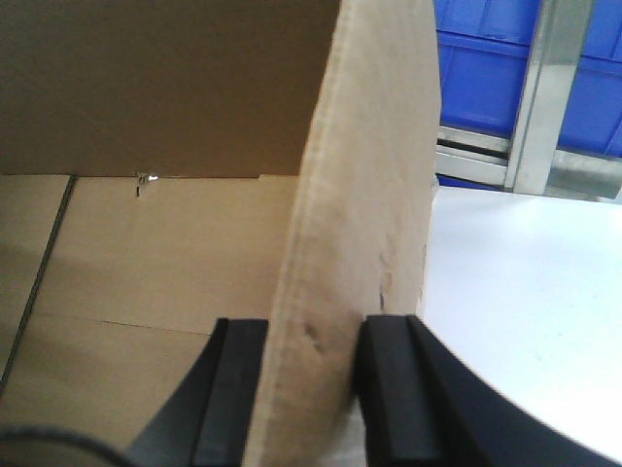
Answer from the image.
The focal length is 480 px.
Is the spot at pixel (325, 249) more in the foreground than the spot at pixel (225, 307)? Write 1 for yes and 0 for no.
1
How far into the scene is the spot at pixel (459, 336), counting from the camera (cm)?
about 58.5 centimeters
Looking from the camera, how much further away is the spot at pixel (185, 197) than the spot at pixel (288, 306) (cm)?
about 31.7 centimeters
